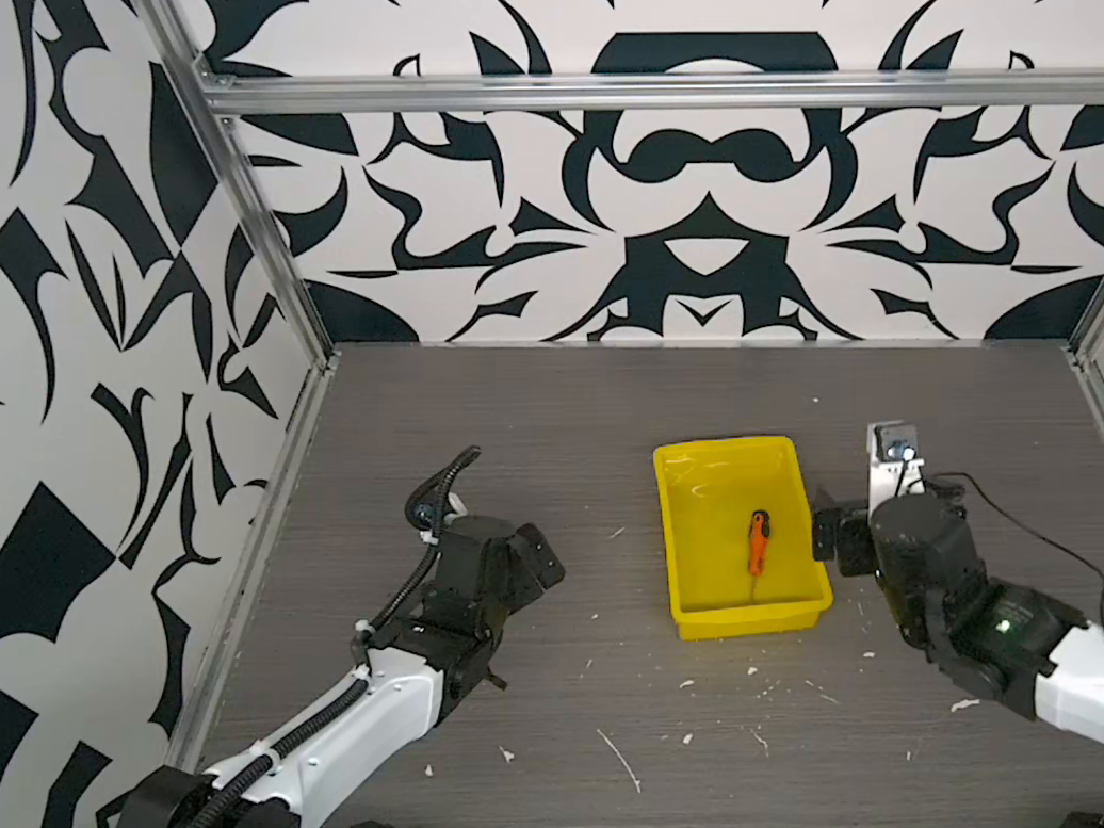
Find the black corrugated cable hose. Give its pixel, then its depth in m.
(356, 672), 0.579 m
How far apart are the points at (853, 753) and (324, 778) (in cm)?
55.9
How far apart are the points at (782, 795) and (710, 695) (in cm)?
12.7
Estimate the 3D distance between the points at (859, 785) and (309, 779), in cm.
56.9
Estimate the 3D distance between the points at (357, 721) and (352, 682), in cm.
3.7
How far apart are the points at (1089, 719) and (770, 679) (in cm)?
41.9
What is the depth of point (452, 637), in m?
0.649
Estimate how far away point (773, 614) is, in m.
0.881
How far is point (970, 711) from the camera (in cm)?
88.2
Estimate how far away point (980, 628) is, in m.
0.581
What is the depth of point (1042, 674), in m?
0.539
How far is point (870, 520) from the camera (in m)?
0.604
